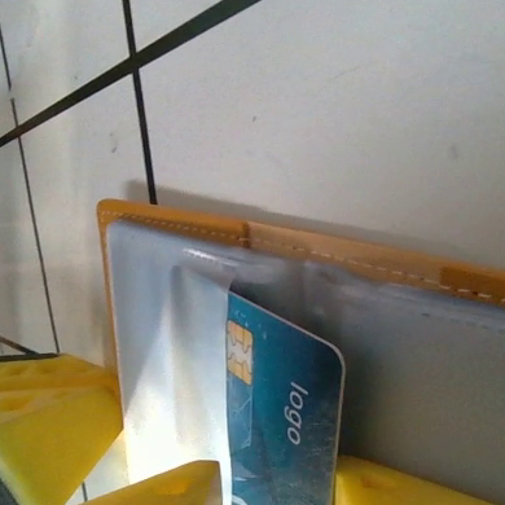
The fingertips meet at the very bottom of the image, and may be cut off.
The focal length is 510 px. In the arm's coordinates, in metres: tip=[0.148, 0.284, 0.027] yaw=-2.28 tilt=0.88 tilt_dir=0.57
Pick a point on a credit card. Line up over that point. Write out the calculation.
Credit card: at (281, 422)
Spot straight below the gripper: (274, 485)
Error right in the image ≈ 0.002 m
Error up in the image ≈ 0.014 m
Image right, in the arm's axes = (cos(yaw), sin(yaw)) = (cos(-2.28), sin(-2.28)) = (-0.651, -0.759)
Image up, in the arm's axes = (-sin(yaw), cos(yaw)) = (0.759, -0.651)
Move = error right · image right + error up · image up = 0.002 · (-0.651, -0.759) + 0.014 · (0.759, -0.651) = (0.009, -0.011) m
Goal = tip + move = (0.148, 0.284) + (0.009, -0.011) = (0.157, 0.273) m
Length of the move = √(0.009² + (-0.011)²) = 0.014 m
Lined up to begin with (within 0.02 m)? 0.014 < 0.02, so yes
